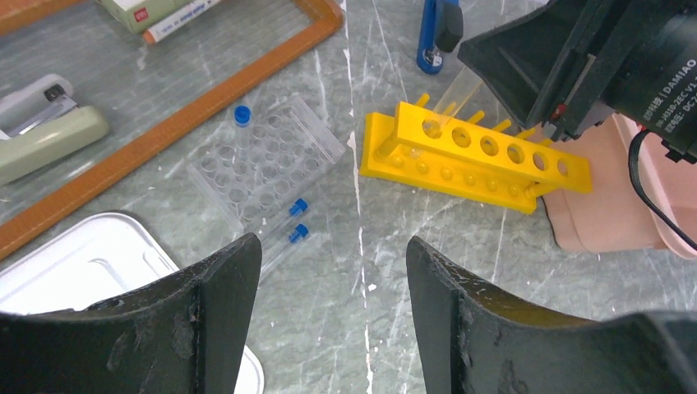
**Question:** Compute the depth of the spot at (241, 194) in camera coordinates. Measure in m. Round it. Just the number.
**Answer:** 0.35

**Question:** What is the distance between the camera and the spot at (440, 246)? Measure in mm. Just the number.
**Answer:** 405

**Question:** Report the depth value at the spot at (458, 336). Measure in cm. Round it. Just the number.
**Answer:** 8

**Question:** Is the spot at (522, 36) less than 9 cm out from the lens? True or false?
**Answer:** False

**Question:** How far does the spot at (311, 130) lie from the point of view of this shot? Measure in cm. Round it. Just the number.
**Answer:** 37

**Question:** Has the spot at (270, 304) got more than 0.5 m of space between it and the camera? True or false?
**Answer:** False

